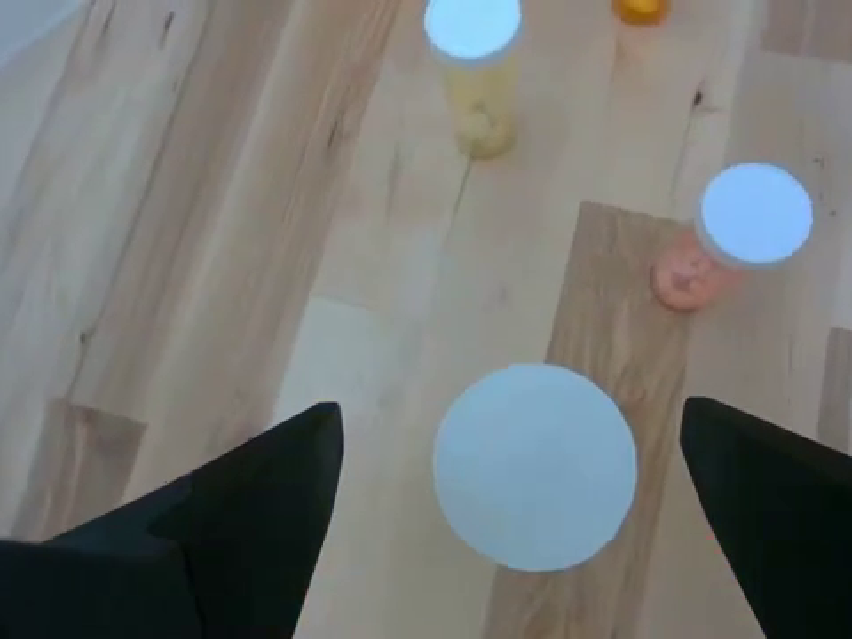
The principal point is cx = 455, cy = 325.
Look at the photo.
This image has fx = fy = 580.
What move, in centimetres along the camera axes (x right, y down, z forward), would bring the gripper's fingertips exactly to the white-capped bottle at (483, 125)? Answer: (-0.1, -8.7, 8.4)
